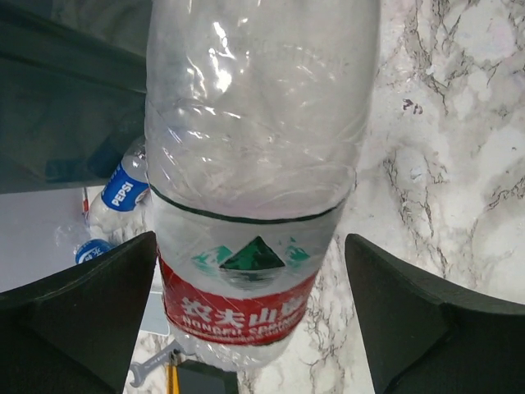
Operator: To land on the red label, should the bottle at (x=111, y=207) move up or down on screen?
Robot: Down.
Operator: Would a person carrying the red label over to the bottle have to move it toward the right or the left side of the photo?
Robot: Left.
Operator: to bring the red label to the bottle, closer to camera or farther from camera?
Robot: Farther.
